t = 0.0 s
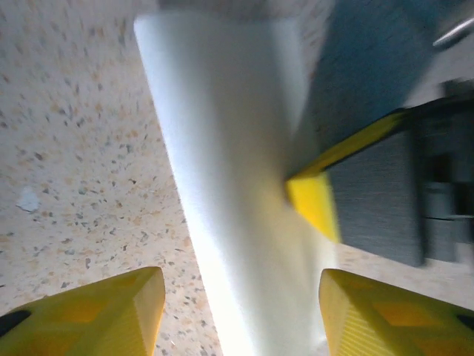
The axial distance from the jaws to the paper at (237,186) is 6.3 cm.
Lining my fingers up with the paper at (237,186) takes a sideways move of 0.2 cm left.
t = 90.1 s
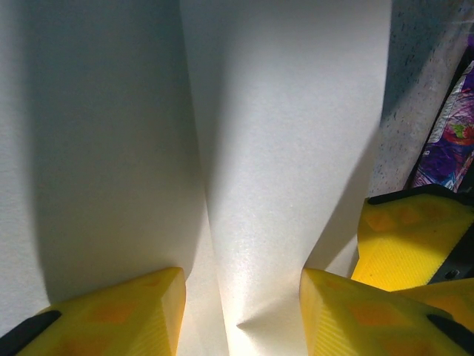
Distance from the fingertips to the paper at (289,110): 5.6 cm.
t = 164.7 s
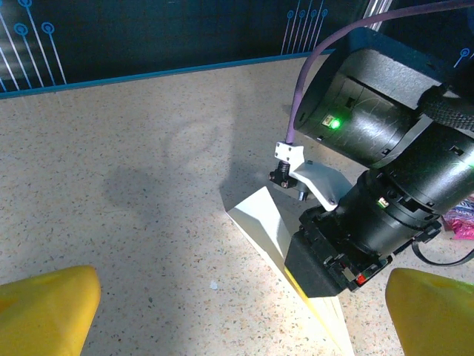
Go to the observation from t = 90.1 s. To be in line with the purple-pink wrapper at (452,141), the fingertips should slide 17.8 cm right.
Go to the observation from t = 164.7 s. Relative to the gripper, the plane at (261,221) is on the right.
